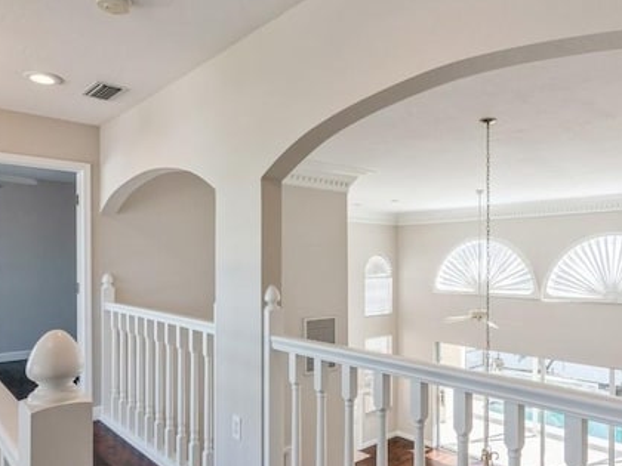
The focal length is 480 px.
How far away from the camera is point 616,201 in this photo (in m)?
6.42

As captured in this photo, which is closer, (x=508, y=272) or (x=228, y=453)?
(x=228, y=453)

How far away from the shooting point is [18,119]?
153 inches

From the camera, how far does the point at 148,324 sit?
11.2 ft

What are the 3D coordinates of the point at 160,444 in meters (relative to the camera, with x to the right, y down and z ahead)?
(-0.96, 1.37, 3.13)

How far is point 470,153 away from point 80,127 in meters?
3.35

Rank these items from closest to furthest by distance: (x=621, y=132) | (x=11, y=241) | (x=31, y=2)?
(x=31, y=2)
(x=621, y=132)
(x=11, y=241)

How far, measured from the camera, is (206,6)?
2215 mm

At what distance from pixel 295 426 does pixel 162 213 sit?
2825 millimetres

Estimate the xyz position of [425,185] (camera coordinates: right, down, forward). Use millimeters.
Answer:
(1498, -608, 6193)

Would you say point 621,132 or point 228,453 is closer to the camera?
point 228,453

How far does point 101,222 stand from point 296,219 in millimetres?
2024

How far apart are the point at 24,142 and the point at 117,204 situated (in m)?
0.78

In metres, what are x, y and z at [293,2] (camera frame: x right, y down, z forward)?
(-0.07, -1.00, 2.15)

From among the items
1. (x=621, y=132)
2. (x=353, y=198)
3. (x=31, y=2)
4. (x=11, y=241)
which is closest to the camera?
(x=31, y=2)

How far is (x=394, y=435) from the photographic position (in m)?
8.87

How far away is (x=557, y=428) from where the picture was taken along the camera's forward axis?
25.0ft

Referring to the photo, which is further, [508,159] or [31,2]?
[508,159]

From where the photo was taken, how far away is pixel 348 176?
5573 mm

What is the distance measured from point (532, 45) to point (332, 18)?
35.4 inches

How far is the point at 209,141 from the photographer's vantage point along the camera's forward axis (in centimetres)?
273

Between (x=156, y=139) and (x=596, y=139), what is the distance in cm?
338

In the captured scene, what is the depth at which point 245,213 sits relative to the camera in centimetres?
241
